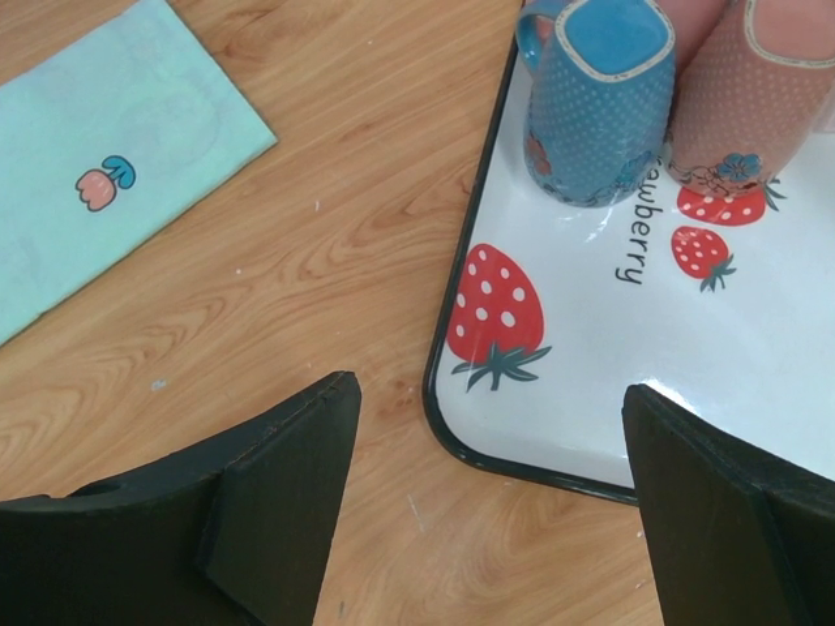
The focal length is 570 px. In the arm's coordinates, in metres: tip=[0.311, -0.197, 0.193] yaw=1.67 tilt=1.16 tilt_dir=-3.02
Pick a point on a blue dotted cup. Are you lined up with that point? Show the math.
Blue dotted cup: at (599, 65)
Where the gripper would land if lowered straight down: (509, 440)
Offset right in the picture ≈ 0.044 m
Offset up in the picture ≈ 0.159 m
Picture right, in the arm's axes = (cos(yaw), sin(yaw)) = (cos(1.67), sin(1.67)) = (-0.099, 0.995)
Picture up, in the arm's axes = (-sin(yaw), cos(yaw)) = (-0.995, -0.099)
Move = offset right × picture right + offset up × picture up = 0.044 × (-0.099, 0.995) + 0.159 × (-0.995, -0.099) = (-0.163, 0.028) m
New position = tip + move = (0.311, -0.197) + (-0.163, 0.028) = (0.148, -0.169) m
Length of the move = √((-0.163)² + 0.028²) = 0.165 m
Lined up (within 0.02 m)? 0.165 ≥ 0.02, so no
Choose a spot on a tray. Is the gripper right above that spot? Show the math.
Tray: at (733, 339)
Where the gripper would land if lowered straight down: (509, 440)
Offset right in the picture ≈ 0.130 m
Offset up in the picture ≈ 0.058 m
Picture right, in the arm's axes = (cos(yaw), sin(yaw)) = (cos(1.67), sin(1.67)) = (-0.099, 0.995)
Picture up, in the arm's axes = (-sin(yaw), cos(yaw)) = (-0.995, -0.099)
Move = offset right × picture right + offset up × picture up = 0.130 × (-0.099, 0.995) + 0.058 × (-0.995, -0.099) = (-0.071, 0.124) m
New position = tip + move = (0.311, -0.197) + (-0.071, 0.124) = (0.240, -0.073) m
Length of the move = √((-0.071)² + 0.124²) = 0.143 m
Lined up (within 0.02 m)? 0.143 ≥ 0.02, so no
